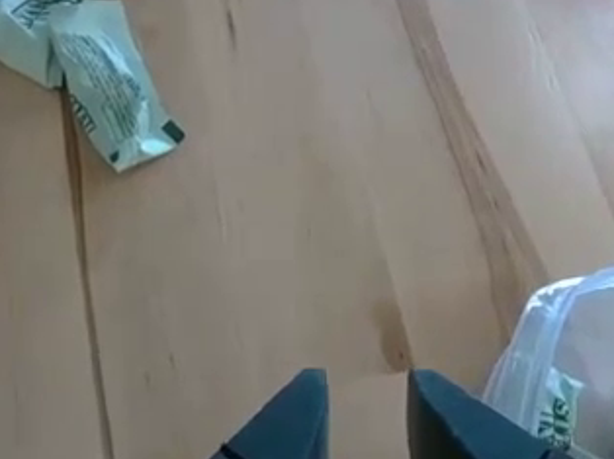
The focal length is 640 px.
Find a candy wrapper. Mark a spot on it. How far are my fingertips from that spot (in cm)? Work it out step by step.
Where the fingertips would meet: pixel (382, 403), depth: about 10.9 cm
Candy wrapper: pixel (131, 129), depth: about 18.0 cm
Ahead = object depth - fingertip depth = 18.0 - 10.9 = 7.1 cm
Right of the fingertips: about -6.4 cm
Down from the fingertips: about -6.5 cm
Straight-line distance = sqrt(ahead^2 + right^2 + down^2) = sqrt(7.1^2 + (-6.4)^2 + (-6.5)^2) = 11.6 cm
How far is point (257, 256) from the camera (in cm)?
18.4
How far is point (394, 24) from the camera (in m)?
0.23
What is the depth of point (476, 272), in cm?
19.9
